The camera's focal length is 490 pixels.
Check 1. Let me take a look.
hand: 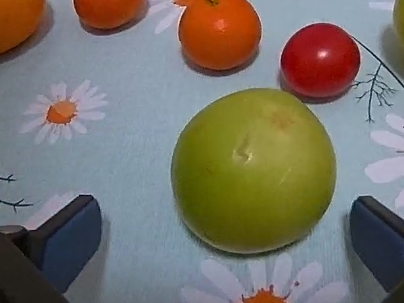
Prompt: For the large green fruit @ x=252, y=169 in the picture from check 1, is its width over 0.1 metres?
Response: no

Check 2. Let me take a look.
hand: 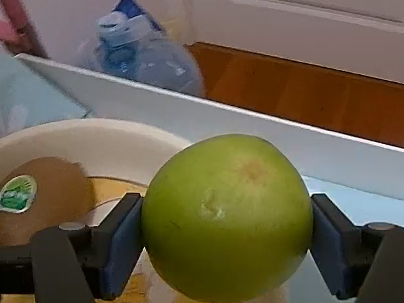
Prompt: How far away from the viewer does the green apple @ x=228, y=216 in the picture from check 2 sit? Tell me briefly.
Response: I'd estimate 0.112 metres.

